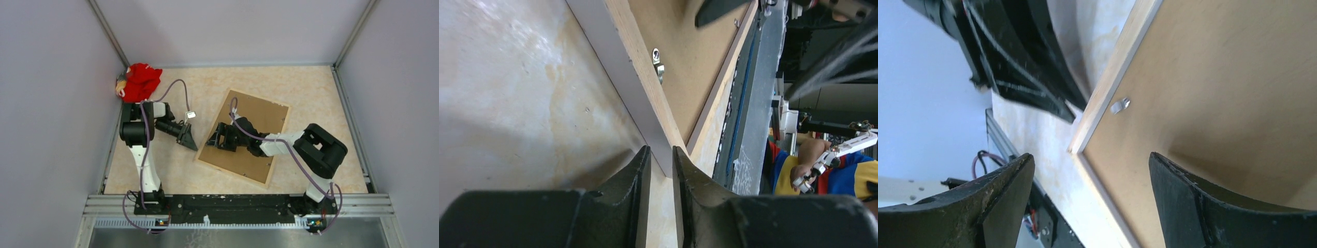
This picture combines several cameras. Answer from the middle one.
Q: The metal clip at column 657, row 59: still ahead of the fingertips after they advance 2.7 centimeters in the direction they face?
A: yes
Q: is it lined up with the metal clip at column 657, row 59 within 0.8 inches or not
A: no
